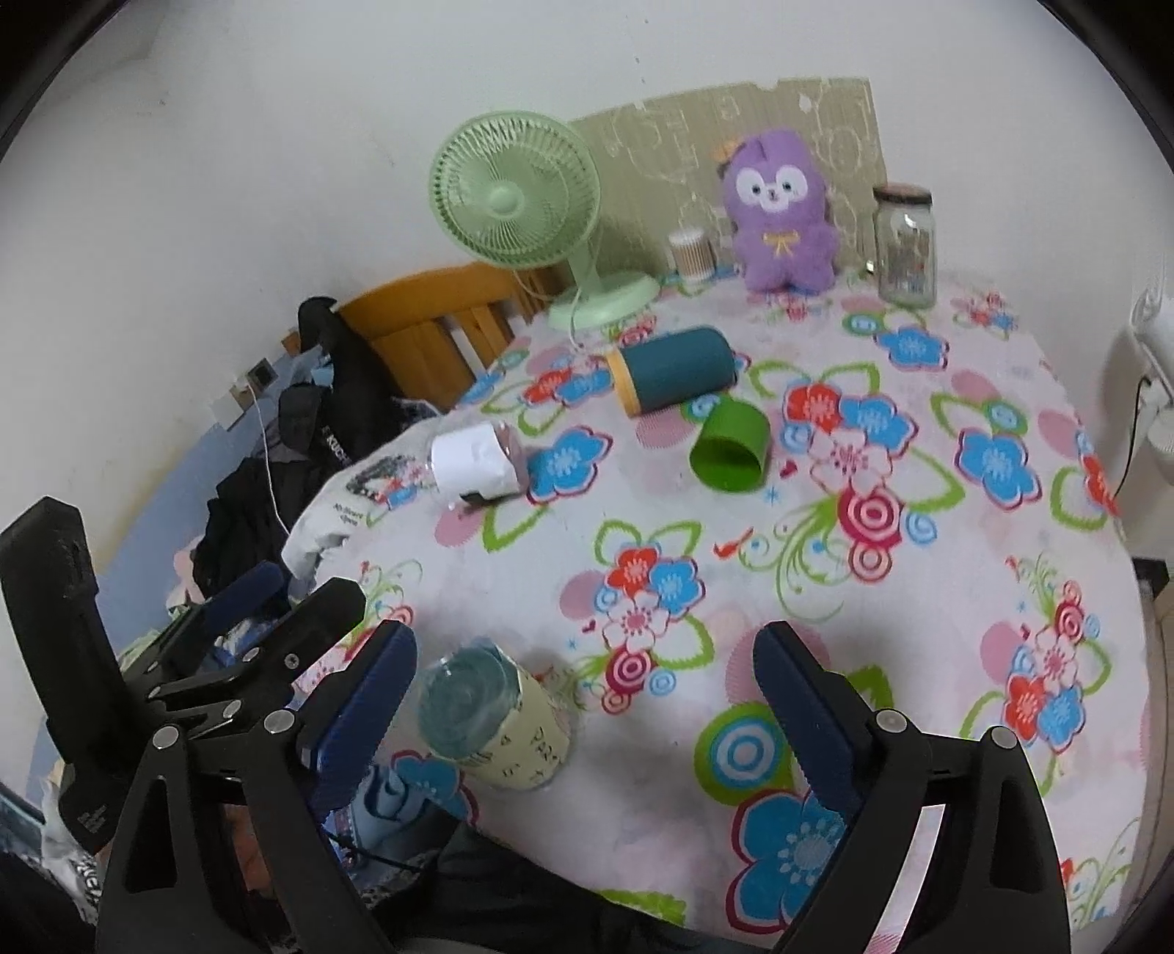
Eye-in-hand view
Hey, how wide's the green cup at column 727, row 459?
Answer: Roughly 4.9 centimeters
